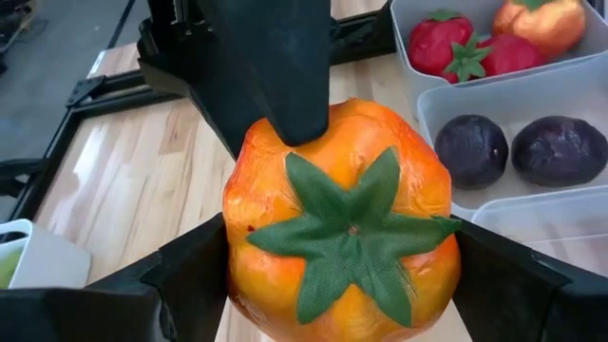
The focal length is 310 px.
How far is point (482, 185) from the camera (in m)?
0.266
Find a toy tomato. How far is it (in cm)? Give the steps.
Location: (345, 256)
Edge pixels: (226, 224), (448, 217)
Size in the image = √((448 - 226)² + (224 - 217)²) = 222 px
True size ≈ 5.6 cm
Distance = focal length × true size / size in the image = 310 × 5.6 / 222 = 7.8 cm
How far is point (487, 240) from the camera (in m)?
0.080
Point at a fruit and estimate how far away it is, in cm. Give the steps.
Location: (471, 148)
Edge pixels: (457, 117), (490, 184)
Size in the image = √((490 - 457)² + (184 - 117)²) = 75 px
True size ≈ 6.5 cm
Distance = focal length × true size / size in the image = 310 × 6.5 / 75 = 26.9 cm
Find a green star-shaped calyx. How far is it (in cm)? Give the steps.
Location: (353, 238)
Edge pixels: (309, 322), (392, 150)
Size in the image = √((392 - 309)² + (322 - 150)²) = 191 px
True size ≈ 4.5 cm
Distance = focal length × true size / size in the image = 310 × 4.5 / 191 = 7.3 cm
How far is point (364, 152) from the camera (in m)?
0.074
